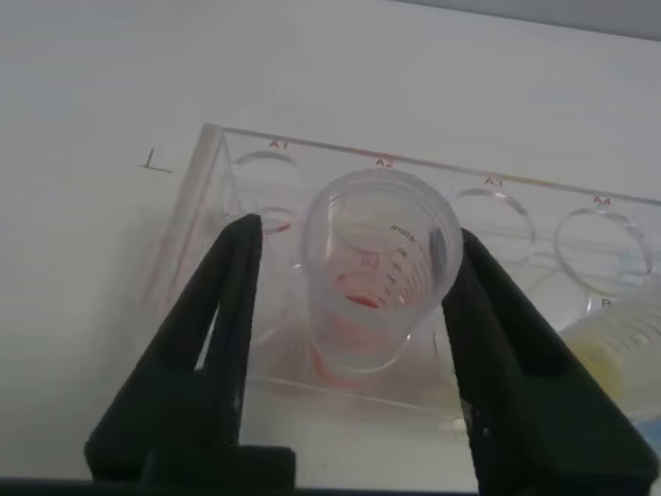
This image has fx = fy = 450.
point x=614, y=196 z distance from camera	0.24 metres
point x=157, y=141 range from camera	0.24 metres
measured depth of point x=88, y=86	0.25 metres
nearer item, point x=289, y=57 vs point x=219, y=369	point x=219, y=369
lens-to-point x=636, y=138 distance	0.26 metres
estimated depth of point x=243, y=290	0.10 metres
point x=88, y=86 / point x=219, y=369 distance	0.24 metres
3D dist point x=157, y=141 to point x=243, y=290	0.17 metres
